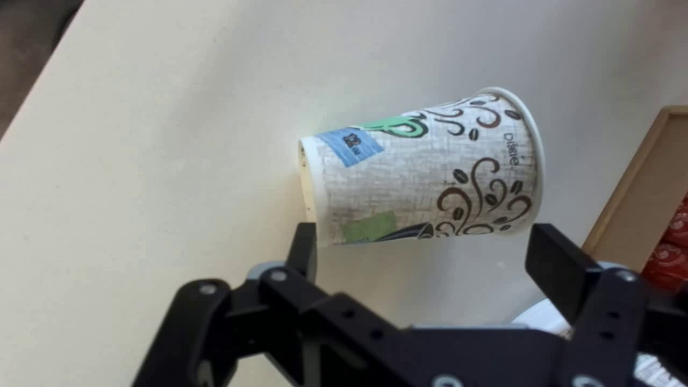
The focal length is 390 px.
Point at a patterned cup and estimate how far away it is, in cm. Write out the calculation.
Position in the image: (431, 172)
Opposite edges: (418, 110), (428, 237)
Size in the image = sqrt((428 - 418)**2 + (237 - 110)**2) = 127 px
Actual size ~ 6.9 cm
Depth = focal length * actual size / size in the image = 390 * 6.9 / 127 = 21.2 cm
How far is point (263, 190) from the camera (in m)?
0.236
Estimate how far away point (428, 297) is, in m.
0.299
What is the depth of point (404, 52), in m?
0.251
